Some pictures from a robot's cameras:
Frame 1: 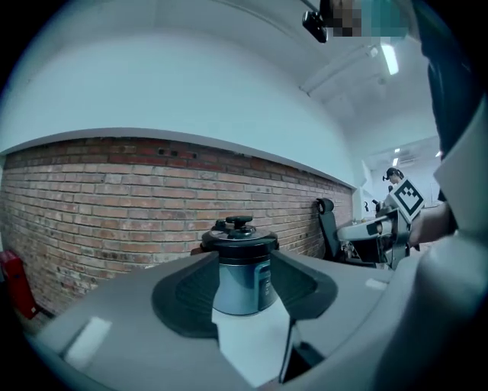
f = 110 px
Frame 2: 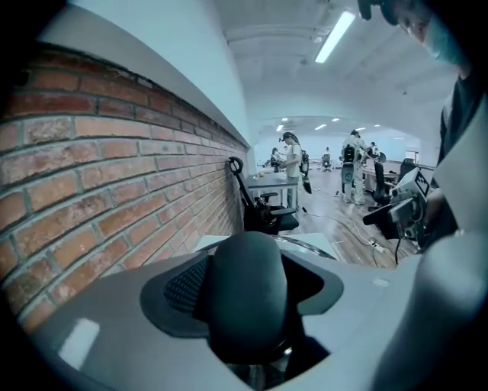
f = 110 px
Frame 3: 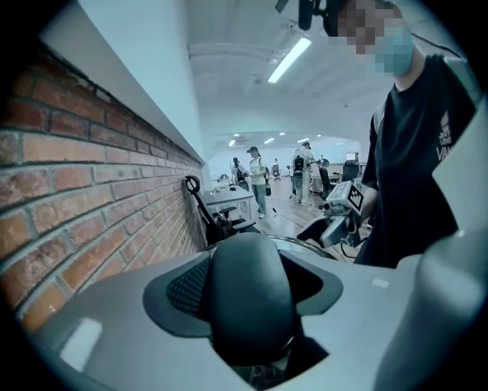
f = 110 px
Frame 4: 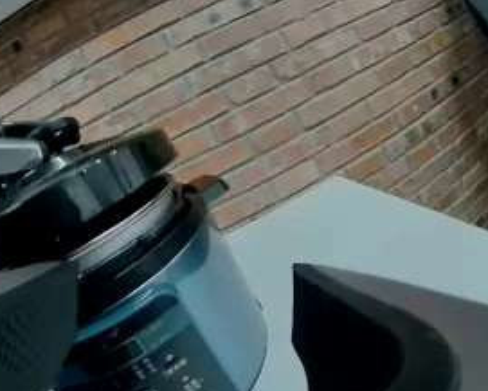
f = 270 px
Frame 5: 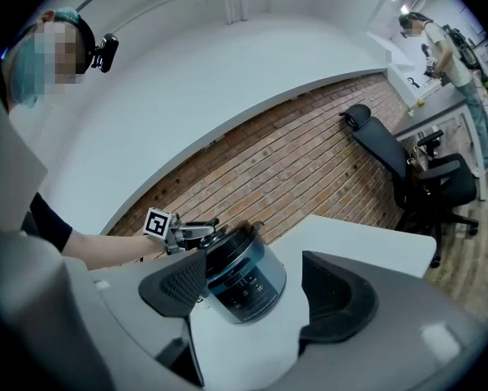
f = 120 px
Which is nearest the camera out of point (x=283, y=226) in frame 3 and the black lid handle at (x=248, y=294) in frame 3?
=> The black lid handle at (x=248, y=294) in frame 3.
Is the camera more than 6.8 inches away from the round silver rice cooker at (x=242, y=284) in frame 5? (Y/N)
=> Y.
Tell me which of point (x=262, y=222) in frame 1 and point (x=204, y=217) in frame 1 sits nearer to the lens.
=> Point (x=204, y=217) in frame 1.
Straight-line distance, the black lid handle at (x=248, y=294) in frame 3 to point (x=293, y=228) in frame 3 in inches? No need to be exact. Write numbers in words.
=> Ninety inches.
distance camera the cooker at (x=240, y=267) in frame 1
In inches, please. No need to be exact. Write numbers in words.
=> Nine inches.
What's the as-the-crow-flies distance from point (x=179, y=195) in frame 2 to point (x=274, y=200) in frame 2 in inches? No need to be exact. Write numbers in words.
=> One hundred seven inches.
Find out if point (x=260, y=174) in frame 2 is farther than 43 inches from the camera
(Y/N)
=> Y.
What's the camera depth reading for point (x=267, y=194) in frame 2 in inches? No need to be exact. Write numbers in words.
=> Sixty-one inches.
